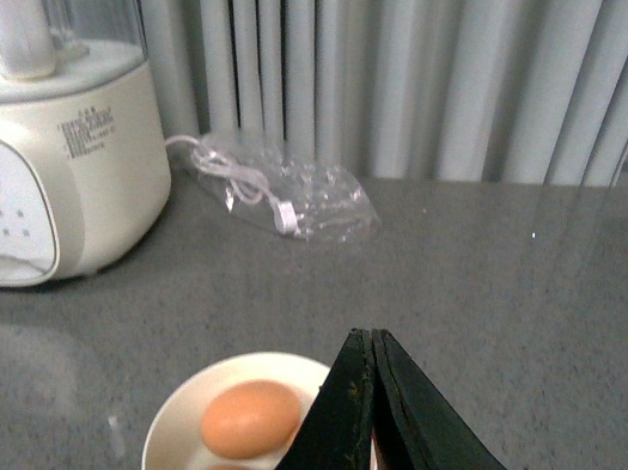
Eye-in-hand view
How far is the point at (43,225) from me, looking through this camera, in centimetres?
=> About 36.0cm
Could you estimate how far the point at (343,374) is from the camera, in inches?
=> About 3.2in
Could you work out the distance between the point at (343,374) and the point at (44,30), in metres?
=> About 0.363m
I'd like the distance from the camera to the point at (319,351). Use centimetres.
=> About 36.2cm
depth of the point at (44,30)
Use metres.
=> About 0.337m
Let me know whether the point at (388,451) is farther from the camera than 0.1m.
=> No
